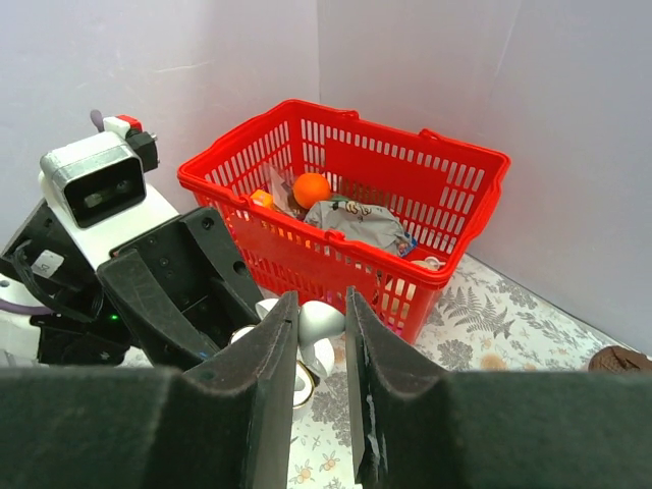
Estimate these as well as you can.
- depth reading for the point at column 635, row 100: 0.516 metres
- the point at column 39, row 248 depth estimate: 0.261 metres
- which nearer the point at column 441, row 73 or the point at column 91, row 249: The point at column 91, row 249
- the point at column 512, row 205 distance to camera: 0.717 metres
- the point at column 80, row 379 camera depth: 0.033 metres
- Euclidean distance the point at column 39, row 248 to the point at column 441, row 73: 0.670 metres
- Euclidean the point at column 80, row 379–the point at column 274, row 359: 0.054 metres
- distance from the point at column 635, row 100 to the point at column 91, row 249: 0.639 metres
